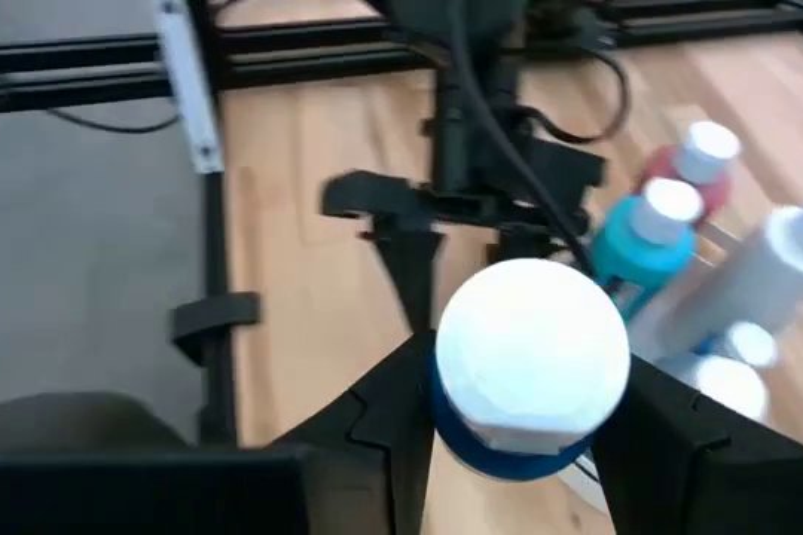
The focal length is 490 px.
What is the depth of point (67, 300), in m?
1.21
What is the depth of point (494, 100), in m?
0.28
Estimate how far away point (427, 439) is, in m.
0.09
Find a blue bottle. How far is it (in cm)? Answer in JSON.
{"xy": [533, 364], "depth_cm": 7.2}
